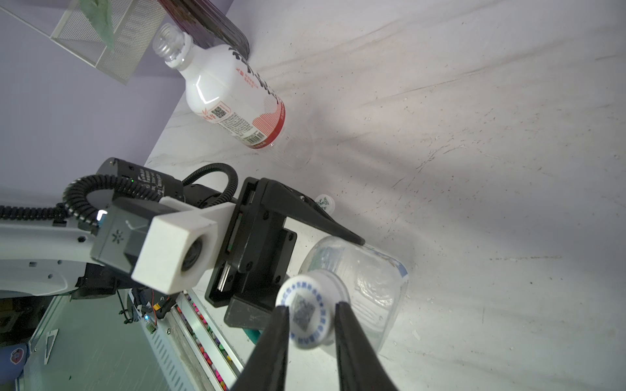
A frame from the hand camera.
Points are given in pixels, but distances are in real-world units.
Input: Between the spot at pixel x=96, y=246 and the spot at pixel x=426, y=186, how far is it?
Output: about 30 cm
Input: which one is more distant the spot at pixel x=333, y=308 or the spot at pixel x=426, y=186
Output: the spot at pixel x=426, y=186
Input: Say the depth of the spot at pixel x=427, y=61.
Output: about 31 cm
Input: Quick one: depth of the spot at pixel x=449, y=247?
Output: about 25 cm
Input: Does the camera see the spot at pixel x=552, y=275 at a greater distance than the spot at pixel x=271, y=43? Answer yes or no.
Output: no
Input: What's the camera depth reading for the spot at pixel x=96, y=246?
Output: about 10 cm
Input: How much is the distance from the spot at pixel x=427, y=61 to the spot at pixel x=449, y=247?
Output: about 24 cm
